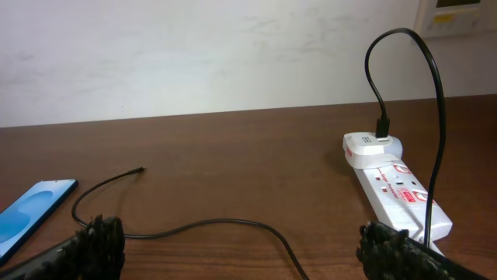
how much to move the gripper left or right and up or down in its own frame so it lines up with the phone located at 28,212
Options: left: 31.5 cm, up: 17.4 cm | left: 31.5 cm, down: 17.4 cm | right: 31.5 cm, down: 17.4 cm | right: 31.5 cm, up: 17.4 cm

left: 31.5 cm, down: 17.4 cm

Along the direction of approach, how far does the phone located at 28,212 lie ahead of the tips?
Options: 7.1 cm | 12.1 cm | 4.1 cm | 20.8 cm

20.8 cm

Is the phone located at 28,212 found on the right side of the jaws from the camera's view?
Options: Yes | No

No

